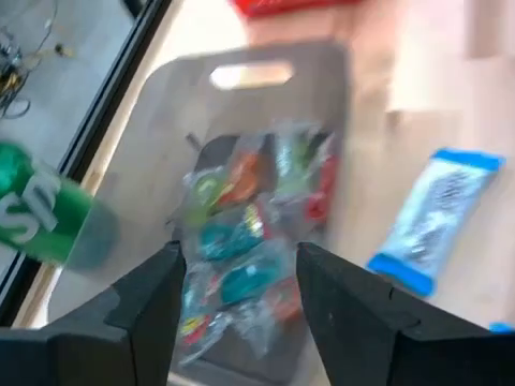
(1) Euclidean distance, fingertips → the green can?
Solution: 17 cm
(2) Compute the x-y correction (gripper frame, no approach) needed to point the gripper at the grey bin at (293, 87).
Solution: 5 cm to the right, then 4 cm up
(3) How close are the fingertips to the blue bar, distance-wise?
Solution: 14 cm
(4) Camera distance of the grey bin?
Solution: 23 cm
